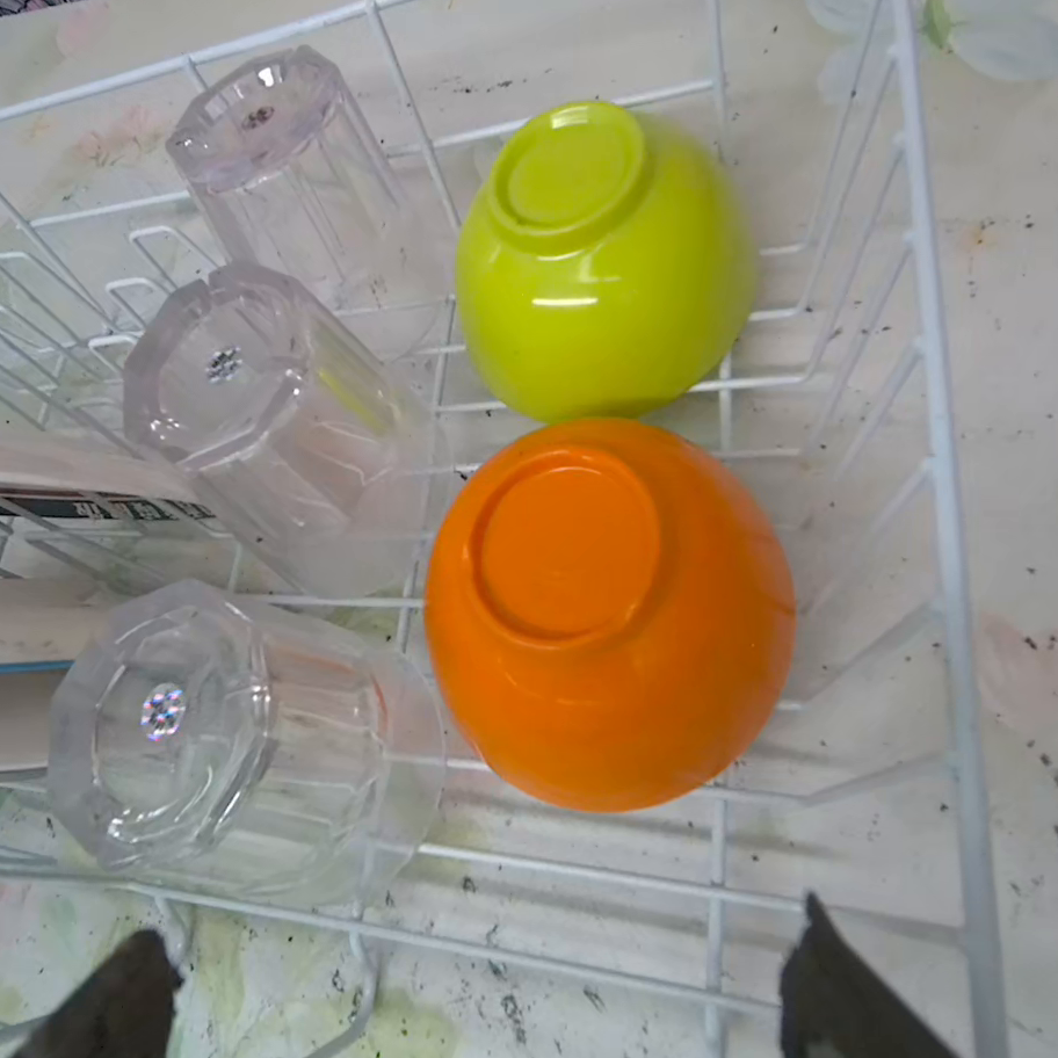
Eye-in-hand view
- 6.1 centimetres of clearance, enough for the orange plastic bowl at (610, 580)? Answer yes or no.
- No
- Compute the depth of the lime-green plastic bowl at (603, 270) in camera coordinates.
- 23.1 centimetres
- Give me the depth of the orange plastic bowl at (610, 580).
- 18.9 centimetres
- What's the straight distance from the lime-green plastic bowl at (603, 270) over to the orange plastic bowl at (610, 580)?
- 9.3 centimetres
